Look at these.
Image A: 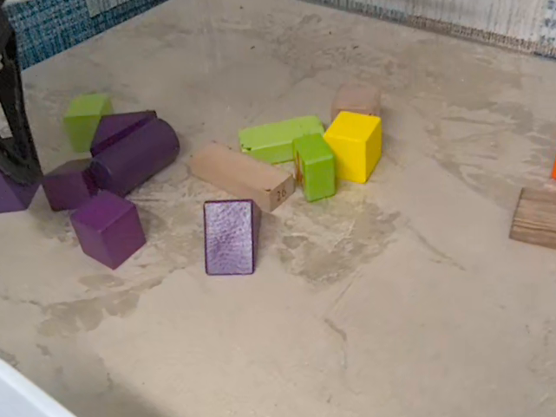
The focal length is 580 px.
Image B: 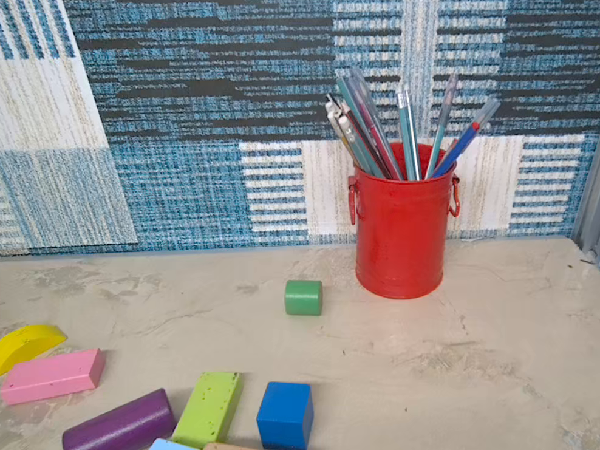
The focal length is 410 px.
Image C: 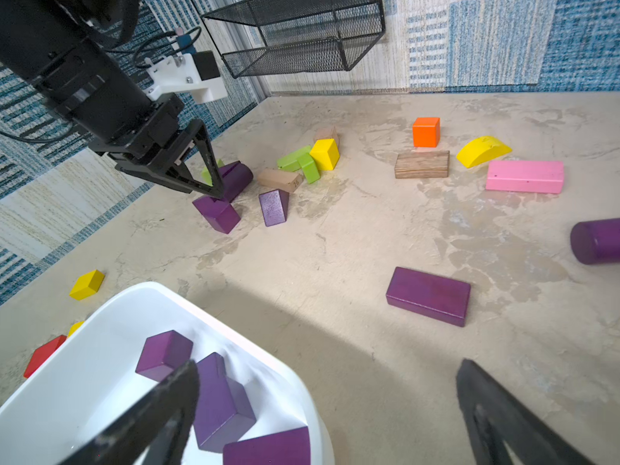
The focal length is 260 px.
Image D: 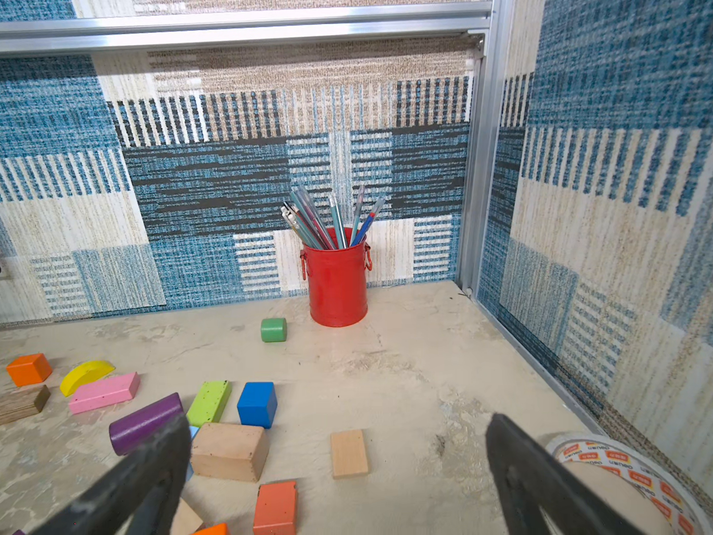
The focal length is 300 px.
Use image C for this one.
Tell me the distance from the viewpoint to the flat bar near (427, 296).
0.198 m.

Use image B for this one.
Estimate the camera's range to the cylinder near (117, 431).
0.268 m.

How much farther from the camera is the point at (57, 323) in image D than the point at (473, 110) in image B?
0.072 m.

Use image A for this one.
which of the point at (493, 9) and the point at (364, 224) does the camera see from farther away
The point at (493, 9).

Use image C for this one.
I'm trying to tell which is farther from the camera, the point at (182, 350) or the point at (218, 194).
The point at (218, 194).

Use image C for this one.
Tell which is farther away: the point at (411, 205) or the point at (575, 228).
The point at (411, 205).

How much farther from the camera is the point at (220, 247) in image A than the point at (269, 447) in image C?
0.174 m.

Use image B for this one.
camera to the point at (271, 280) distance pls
0.434 m.

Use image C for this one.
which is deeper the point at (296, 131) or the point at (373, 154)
The point at (296, 131).

